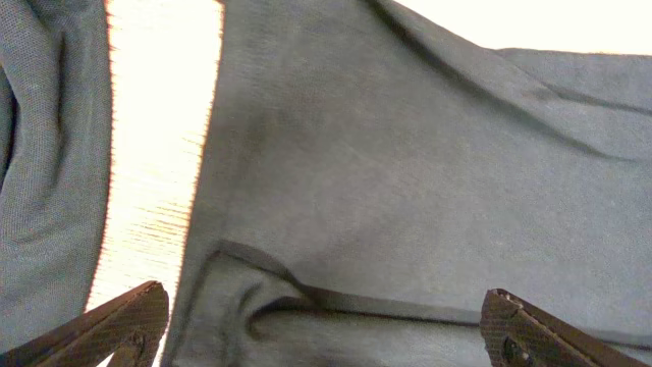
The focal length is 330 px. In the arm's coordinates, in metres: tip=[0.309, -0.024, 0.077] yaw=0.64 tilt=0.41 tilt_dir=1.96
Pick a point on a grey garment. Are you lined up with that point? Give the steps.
Grey garment: pixel (55, 82)
Where the gripper would land: (307, 237)
Offset right in the image ≈ -0.115 m
Offset up in the image ≈ 0.076 m
Image right, in the arm's axes = (cos(yaw), sin(yaw)) = (cos(0.64), sin(0.64)) = (0.802, 0.597)
Image up, in the arm's axes = (-sin(yaw), cos(yaw)) = (-0.597, 0.802)
Move = offset right * image right + offset up * image up = -0.115 * (0.802, 0.597) + 0.076 * (-0.597, 0.802) = (-0.138, -0.008) m
Target = tip + move = (0.309, -0.024) + (-0.138, -0.008) = (0.171, -0.032) m
Length of the move = sqrt((-0.138)^2 + (-0.008)^2) = 0.138 m
Lined up (within 0.02 m)? 0.138 >= 0.02, so no
